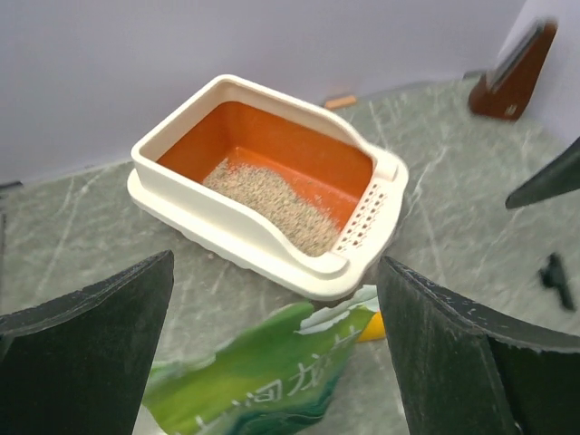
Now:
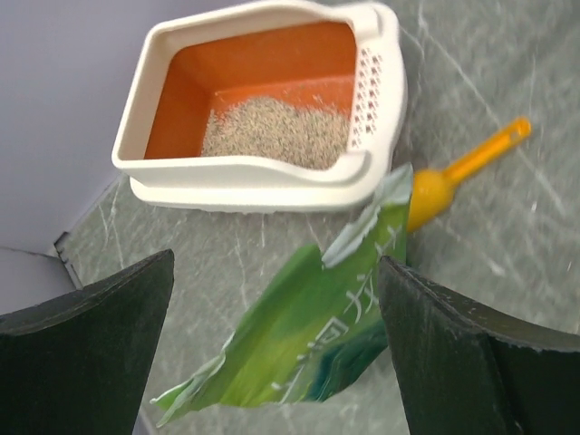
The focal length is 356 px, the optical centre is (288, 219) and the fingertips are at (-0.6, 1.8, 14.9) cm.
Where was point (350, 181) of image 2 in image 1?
[323, 276]
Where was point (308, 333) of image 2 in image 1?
[253, 383]
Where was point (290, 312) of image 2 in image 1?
[252, 356]
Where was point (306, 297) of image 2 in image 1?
[271, 350]
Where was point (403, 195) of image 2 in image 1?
[374, 306]
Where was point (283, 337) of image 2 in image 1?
[233, 376]
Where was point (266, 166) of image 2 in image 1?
[267, 228]
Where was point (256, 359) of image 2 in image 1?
[203, 382]
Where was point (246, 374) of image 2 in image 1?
[186, 393]
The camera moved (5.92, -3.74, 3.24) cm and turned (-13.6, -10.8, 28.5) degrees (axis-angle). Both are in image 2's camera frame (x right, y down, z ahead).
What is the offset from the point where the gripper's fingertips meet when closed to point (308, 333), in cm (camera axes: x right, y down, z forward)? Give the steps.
Match in image 1: (253, 383)
Lens distortion: small
Corrected for the turn = (253, 383) rotated by (13.6, 10.8, -28.5) degrees = (376, 275)
Disparity in x = 376 - 308 = 68 px
Pixels from centre = 376 - 288 = 88 px
Depth = (focal length * move right - pixels from centre * move ahead) / disparity = (356 * 5.92 - 88 * 3.24) / 68 = (2107.52 - 285.12) / 68 = 1822.4 / 68 = 26.8 cm
Right of the camera = (x - centre x) * depth / focal length = (308 - 288) * 26.8 / 356 = 1.5 cm
Down from the camera = (y - centre y) * depth / focal length = (333 - 219) * 26.8 / 356 = 8.6 cm
From the fingertips = (right, down, depth) - fingertips = (1.5, 8.6, 26.8) - (-0.6, 1.8, 14.9) = (2.1, 6.8, 11.9) cm
Between the fingers? no
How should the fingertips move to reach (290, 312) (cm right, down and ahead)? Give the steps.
Match in image 1: (252, 356)
Lens distortion: small
Corrected for the turn = (252, 356) rotated by (13.6, 10.8, -28.5) degrees = (364, 254)
Disparity in x = 364 - 290 = 74 px
Pixels from centre = 364 - 288 = 76 px
Depth = (focal length * move right - pixels from centre * move ahead) / disparity = (356 * 5.92 - 76 * 3.24) / 74 = (2107.52 - 246.24) / 74 = 1861.28 / 74 = 25.2 cm
Right of the camera = (x - centre x) * depth / focal length = (290 - 288) * 25.2 / 356 = 0.1 cm
Down from the camera = (y - centre y) * depth / focal length = (312 - 219) * 25.2 / 356 = 6.6 cm
From the fingertips = (right, down, depth) - fingertips = (0.1, 6.6, 25.2) - (-0.6, 1.8, 14.9) = (0.7, 4.8, 10.3) cm
Between the fingers? no
